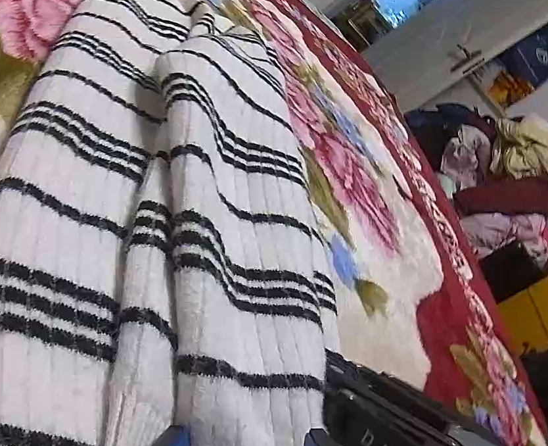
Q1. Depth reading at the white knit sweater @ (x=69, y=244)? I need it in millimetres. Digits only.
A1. 158

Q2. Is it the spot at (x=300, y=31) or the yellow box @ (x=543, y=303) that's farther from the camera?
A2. yellow box @ (x=543, y=303)

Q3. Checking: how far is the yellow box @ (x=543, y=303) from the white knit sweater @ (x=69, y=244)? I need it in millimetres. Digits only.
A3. 1570

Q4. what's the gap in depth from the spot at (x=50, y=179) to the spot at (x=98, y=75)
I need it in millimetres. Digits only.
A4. 69

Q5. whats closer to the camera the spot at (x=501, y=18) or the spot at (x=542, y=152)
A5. spot at (x=542, y=152)

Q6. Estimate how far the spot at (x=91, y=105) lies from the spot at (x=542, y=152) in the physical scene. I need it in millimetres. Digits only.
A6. 1799

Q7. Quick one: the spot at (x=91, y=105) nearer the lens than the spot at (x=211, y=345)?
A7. no

